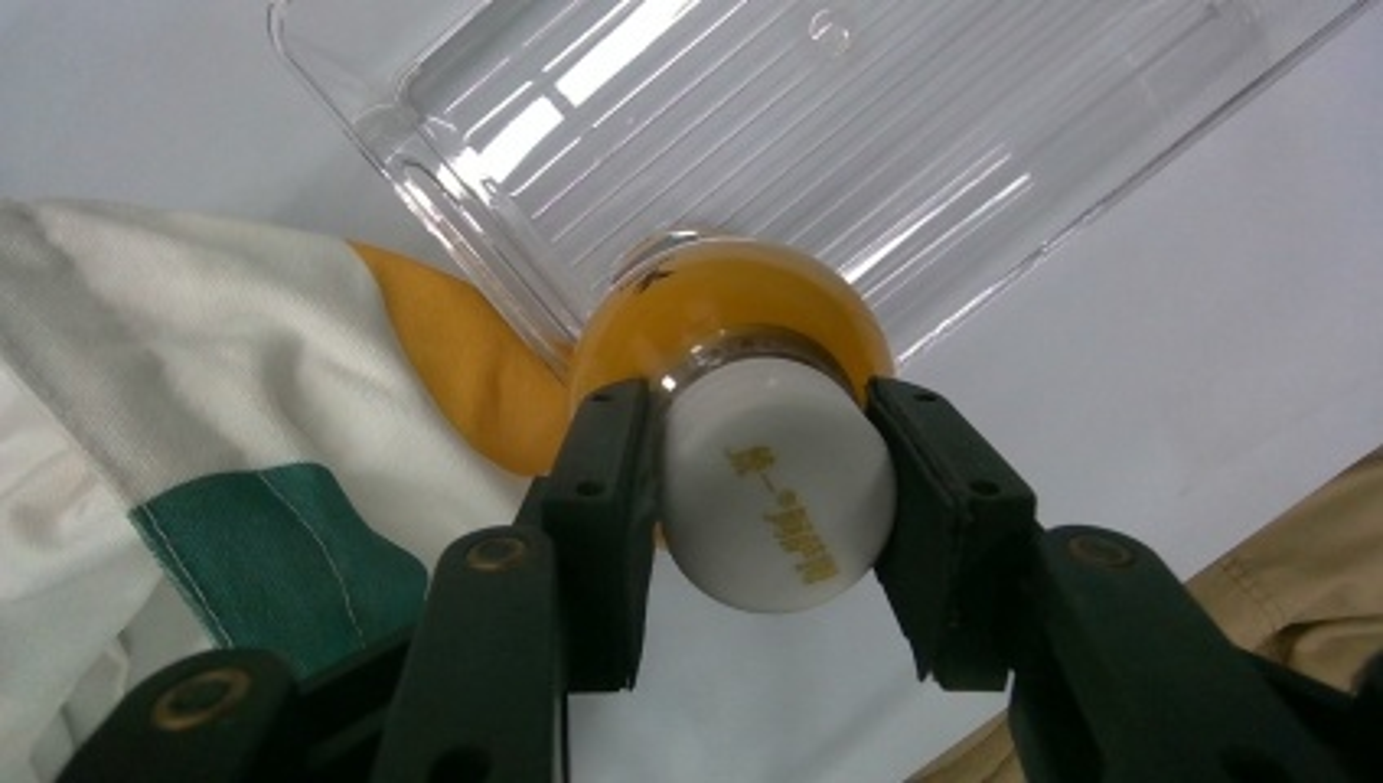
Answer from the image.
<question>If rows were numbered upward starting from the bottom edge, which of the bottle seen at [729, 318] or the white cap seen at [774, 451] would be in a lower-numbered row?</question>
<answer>the white cap</answer>
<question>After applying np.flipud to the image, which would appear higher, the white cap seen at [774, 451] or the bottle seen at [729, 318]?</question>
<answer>the white cap</answer>
